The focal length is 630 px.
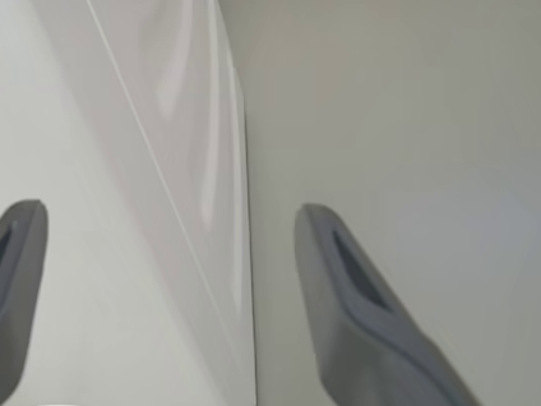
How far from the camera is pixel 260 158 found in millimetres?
627

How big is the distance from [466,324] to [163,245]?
28.5 cm

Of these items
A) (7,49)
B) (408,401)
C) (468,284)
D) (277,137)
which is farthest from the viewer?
(277,137)

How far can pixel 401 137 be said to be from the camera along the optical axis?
608 millimetres

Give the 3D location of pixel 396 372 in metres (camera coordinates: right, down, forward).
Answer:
(0.014, 0.019, 0.077)

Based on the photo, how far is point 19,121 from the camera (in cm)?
19.7

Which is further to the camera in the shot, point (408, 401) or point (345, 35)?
point (345, 35)

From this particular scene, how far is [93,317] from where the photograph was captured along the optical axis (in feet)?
0.943

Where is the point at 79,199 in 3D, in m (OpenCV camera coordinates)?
(-0.070, 0.000, 0.227)

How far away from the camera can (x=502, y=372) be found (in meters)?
0.460

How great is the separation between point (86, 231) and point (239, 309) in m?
0.212

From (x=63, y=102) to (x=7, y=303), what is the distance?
12.8cm

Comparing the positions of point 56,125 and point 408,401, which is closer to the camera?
point 408,401

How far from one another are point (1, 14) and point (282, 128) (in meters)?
0.489

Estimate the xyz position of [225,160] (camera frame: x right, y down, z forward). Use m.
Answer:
(-0.034, -0.032, 0.480)

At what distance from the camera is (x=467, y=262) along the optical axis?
51.6 cm

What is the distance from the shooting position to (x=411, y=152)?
0.594 metres

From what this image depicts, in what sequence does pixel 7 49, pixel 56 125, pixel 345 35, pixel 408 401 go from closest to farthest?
pixel 408 401 → pixel 7 49 → pixel 56 125 → pixel 345 35

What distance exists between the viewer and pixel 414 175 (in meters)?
0.578

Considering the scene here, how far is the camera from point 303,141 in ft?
2.072

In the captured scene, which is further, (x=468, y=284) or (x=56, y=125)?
(x=468, y=284)

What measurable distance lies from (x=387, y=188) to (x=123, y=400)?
313 millimetres

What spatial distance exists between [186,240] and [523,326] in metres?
0.275
